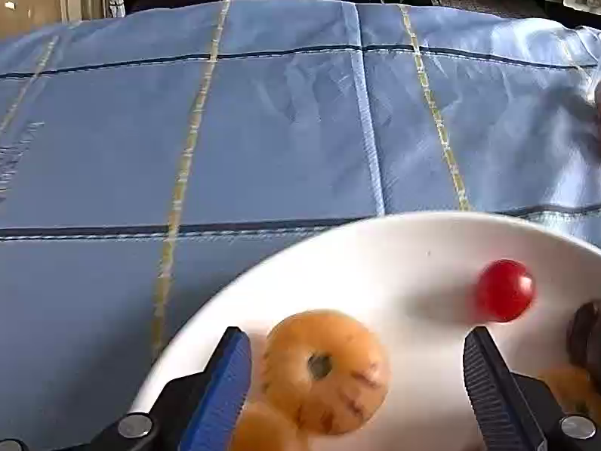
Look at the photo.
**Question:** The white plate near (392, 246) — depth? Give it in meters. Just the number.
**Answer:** 0.196

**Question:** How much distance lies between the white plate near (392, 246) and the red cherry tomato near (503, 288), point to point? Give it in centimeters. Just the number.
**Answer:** 5.1

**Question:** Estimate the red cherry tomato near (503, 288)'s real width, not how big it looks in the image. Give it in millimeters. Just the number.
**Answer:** 28

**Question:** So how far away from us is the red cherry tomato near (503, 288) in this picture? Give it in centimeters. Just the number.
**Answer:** 19.0

